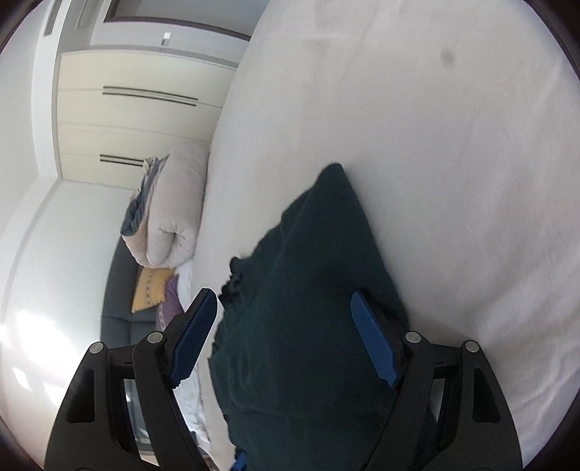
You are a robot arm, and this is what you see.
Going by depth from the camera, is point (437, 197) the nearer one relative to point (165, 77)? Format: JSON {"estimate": true}
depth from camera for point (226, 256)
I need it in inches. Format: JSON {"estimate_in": 20.8}
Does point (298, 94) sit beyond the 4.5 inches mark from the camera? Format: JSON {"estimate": true}
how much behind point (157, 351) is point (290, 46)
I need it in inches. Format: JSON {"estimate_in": 9.9}
